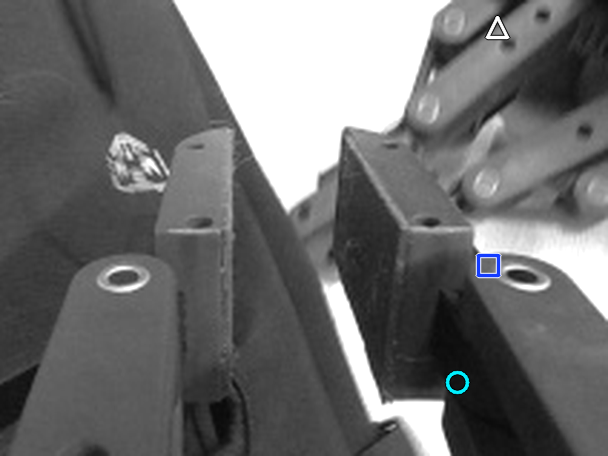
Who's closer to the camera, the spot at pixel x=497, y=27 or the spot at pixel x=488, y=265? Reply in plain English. The spot at pixel x=488, y=265.
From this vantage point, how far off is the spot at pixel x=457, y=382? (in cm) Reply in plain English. It's about 8.3 cm away.
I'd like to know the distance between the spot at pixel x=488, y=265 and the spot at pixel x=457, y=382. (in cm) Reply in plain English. Straight line: 1.6 cm.
